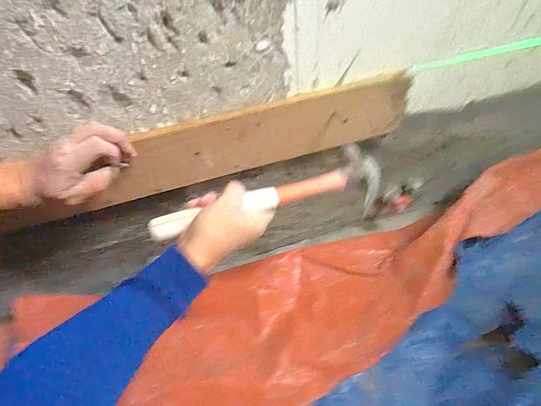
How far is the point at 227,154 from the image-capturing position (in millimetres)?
459

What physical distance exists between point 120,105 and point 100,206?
16.6cm

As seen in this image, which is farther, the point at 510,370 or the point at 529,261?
the point at 529,261

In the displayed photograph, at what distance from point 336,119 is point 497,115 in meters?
0.384

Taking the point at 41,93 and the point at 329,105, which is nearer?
the point at 41,93

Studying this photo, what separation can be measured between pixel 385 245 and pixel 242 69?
0.484 m

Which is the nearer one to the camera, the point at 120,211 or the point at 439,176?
the point at 120,211

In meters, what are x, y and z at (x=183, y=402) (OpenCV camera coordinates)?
(-0.143, 0.327, 0.476)

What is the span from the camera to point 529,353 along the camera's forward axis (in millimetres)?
463

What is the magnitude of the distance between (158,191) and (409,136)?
1.550 ft

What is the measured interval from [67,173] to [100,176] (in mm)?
35

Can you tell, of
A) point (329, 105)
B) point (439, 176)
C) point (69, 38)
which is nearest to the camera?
point (69, 38)

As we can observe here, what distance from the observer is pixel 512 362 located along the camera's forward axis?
466mm

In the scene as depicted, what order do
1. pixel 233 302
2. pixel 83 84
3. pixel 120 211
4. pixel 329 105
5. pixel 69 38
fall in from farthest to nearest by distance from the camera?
pixel 233 302 → pixel 120 211 → pixel 329 105 → pixel 83 84 → pixel 69 38

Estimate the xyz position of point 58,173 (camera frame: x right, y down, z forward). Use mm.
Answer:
(-242, -34, 332)

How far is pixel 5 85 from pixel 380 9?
0.474 m

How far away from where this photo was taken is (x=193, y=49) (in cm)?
36.3

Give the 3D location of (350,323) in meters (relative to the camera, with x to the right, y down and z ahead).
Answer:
(0.151, 0.228, 0.550)

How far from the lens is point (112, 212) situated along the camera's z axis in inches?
20.17

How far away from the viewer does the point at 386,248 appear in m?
0.655

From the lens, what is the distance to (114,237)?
0.542 meters

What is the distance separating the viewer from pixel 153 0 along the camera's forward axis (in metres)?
0.320

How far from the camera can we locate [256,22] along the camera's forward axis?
362 mm
